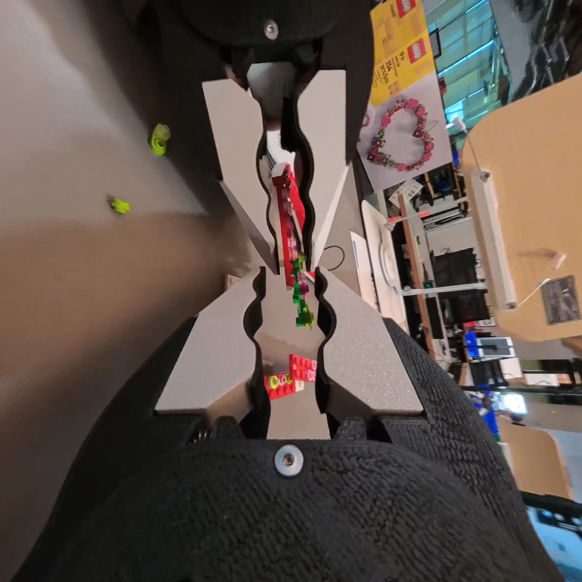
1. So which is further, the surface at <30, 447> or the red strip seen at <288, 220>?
The red strip seen at <288, 220>
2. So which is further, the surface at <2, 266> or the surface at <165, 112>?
The surface at <165, 112>
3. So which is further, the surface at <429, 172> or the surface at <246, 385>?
The surface at <429, 172>
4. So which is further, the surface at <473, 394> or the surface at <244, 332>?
The surface at <473, 394>
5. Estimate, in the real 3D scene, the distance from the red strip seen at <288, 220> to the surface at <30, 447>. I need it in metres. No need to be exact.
~0.15 m
